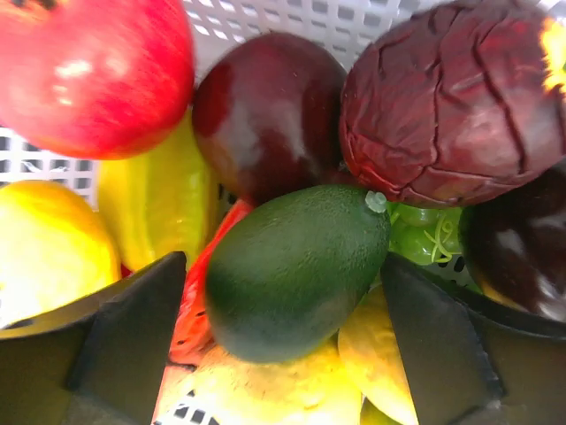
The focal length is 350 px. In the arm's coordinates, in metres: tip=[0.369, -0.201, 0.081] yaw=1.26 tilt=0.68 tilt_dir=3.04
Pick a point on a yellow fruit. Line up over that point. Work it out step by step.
Yellow fruit: at (57, 250)
Going straight down, the gripper lands at: (282, 261)
Gap right in the image ≈ -0.093 m
Gap up in the image ≈ 0.007 m
Image right, in the arm's axes = (cos(yaw), sin(yaw)) = (cos(1.26), sin(1.26)) = (0.306, 0.952)
Image up, in the arm's axes = (-sin(yaw), cos(yaw)) = (-0.952, 0.306)
Move = gap right × image right + gap up × image up = -0.093 × (0.306, 0.952) + 0.007 × (-0.952, 0.306) = (-0.035, -0.086) m
New position = tip + move = (0.369, -0.201) + (-0.035, -0.086) = (0.334, -0.287) m
Distance to move = √((-0.035)² + (-0.086)²) = 0.093 m
Lined up already (within 0.02 m)? 0.093 ≥ 0.02, so no
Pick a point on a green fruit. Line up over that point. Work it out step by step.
Green fruit: at (289, 272)
Going straight down, the gripper lands at: (282, 261)
Gap right in the image ≈ 0.010 m
Gap up in the image ≈ 0.009 m (measured in the arm's xy plane; from this camera angle, the point appears below the landing spot)
Image right, in the arm's axes = (cos(yaw), sin(yaw)) = (cos(1.26), sin(1.26)) = (0.306, 0.952)
Image up, in the arm's axes = (-sin(yaw), cos(yaw)) = (-0.952, 0.306)
Move = gap right × image right + gap up × image up = 0.010 × (0.306, 0.952) + 0.009 × (-0.952, 0.306) = (-0.006, 0.012) m
New position = tip + move = (0.369, -0.201) + (-0.006, 0.012) = (0.363, -0.189) m
Distance to move = √((-0.006)² + 0.012²) = 0.013 m
Lined up already (within 0.02 m)? 0.013 < 0.02, so yes
